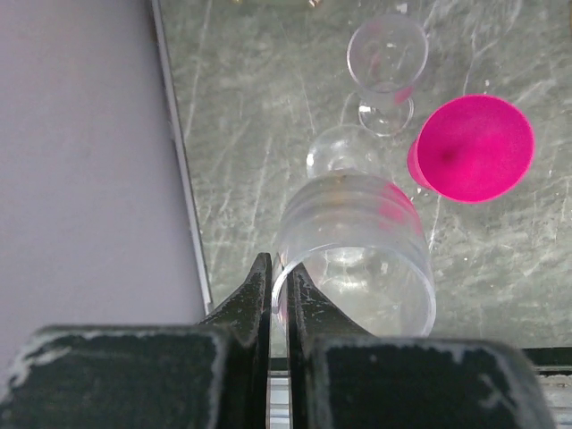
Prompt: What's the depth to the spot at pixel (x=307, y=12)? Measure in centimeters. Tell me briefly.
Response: The z-distance from the camera to the spot at pixel (x=307, y=12) is 44.9 cm.

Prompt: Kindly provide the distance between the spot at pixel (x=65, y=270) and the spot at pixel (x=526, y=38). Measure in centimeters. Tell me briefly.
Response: From the spot at pixel (x=65, y=270) to the spot at pixel (x=526, y=38) it is 55.2 cm.

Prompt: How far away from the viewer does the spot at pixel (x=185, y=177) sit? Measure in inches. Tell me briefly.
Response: The range from the camera to the spot at pixel (x=185, y=177) is 20.9 in.

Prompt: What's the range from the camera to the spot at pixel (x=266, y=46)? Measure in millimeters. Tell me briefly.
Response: In this image, the depth of the spot at pixel (x=266, y=46) is roughly 467 mm.

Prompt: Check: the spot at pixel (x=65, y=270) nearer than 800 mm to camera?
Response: yes

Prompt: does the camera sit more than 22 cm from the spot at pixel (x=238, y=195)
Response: yes

